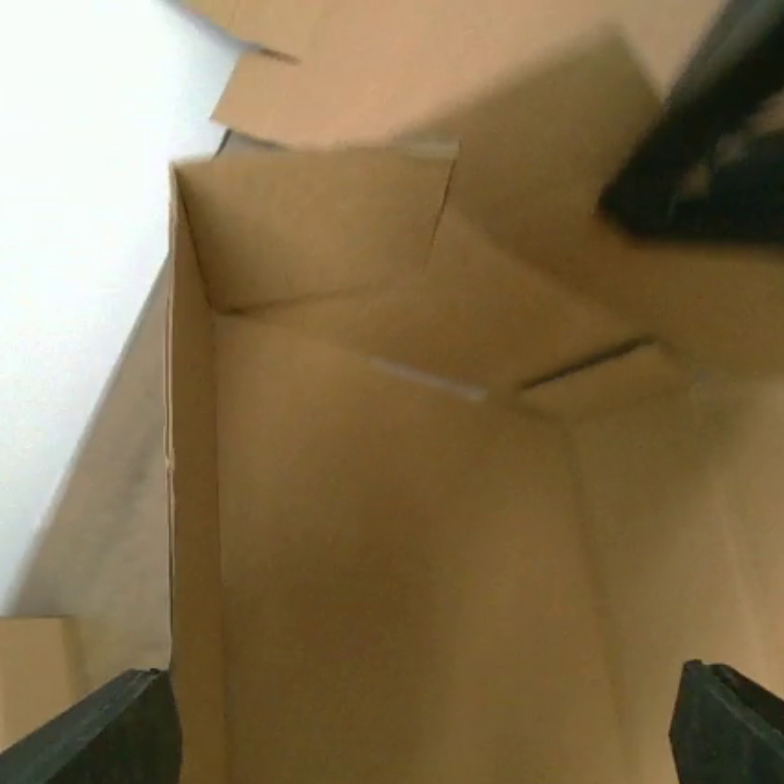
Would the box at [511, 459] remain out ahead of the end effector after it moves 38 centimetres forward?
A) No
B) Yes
A) No

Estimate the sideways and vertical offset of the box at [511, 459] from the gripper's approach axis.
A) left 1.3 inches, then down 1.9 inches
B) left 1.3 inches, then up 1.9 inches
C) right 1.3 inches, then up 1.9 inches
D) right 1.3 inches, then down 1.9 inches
D) right 1.3 inches, then down 1.9 inches

